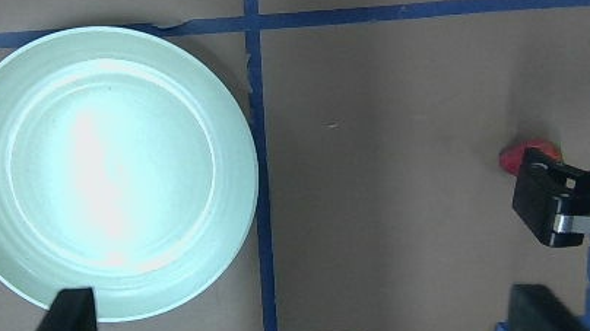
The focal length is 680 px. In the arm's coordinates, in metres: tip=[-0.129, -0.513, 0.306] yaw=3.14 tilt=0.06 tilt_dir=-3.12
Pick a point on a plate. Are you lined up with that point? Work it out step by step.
Plate: pixel (104, 171)
Spot straight below the gripper: (250, 105)
Offset right in the image ≈ -0.099 m
Offset up in the image ≈ -0.041 m
Image right, in the arm's axes = (cos(yaw), sin(yaw)) = (cos(3.14), sin(3.14)) = (-1.000, 0.002)
Image up, in the arm's axes = (-sin(yaw), cos(yaw)) = (-0.002, -1.000)
Move = offset right × image right + offset up × image up = -0.099 × (-1.000, 0.002) + (-0.041) × (-0.002, -1.000) = (0.099, 0.041) m
Target = tip + move = (-0.129, -0.513) + (0.099, 0.041) = (-0.030, -0.472) m
Distance to move = √(0.099² + 0.041²) = 0.107 m
Lined up (within 0.02 m)? 0.107 ≥ 0.02, so no
